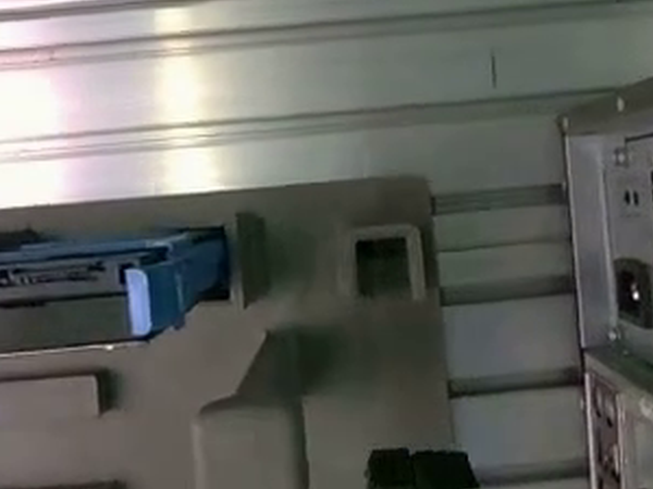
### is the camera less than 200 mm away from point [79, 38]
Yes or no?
No

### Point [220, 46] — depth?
Approximately 372 mm.

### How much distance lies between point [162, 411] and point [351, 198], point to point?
My estimate is 119 mm.

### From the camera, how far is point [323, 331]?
That's 371 mm.

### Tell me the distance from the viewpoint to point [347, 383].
Close to 372 mm.

